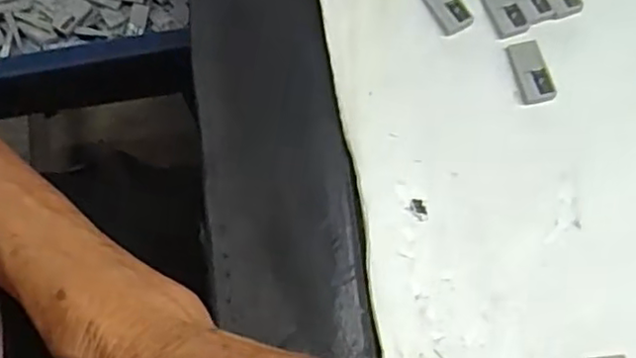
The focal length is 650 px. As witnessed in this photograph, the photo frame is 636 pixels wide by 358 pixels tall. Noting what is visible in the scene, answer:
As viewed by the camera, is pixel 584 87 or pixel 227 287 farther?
pixel 584 87

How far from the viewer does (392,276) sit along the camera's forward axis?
0.252 meters

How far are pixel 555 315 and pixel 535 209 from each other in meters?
0.044

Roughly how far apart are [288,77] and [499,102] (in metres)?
0.090

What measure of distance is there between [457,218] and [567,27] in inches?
3.97

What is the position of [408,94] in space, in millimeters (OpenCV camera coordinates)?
(38, -36, 281)

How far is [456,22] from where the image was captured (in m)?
0.290

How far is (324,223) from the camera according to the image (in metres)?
0.246

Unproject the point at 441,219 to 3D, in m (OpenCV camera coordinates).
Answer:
(0.050, 0.016, 0.264)

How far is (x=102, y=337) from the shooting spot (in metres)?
0.195

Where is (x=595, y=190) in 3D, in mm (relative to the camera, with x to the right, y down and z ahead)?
(114, 5, 270)

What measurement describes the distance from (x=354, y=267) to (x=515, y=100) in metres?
0.103

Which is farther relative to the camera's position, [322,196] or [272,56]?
[272,56]

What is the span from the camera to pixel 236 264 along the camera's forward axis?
0.798 ft

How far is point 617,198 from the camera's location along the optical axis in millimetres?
270

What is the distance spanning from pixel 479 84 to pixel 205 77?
0.116m

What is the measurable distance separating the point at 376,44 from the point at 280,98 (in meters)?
0.054

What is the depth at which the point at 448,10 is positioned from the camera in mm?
292

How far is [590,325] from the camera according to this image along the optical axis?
0.250 meters

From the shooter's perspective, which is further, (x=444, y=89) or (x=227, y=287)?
(x=444, y=89)

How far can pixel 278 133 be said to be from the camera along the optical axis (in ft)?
0.862
